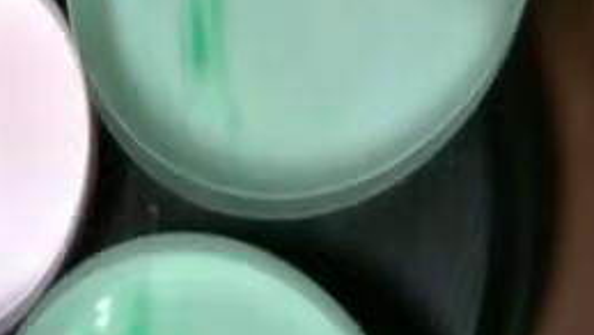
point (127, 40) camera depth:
0.30 m
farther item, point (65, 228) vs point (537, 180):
Point (65, 228)
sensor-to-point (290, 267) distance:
0.27 m
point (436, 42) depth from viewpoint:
0.26 m
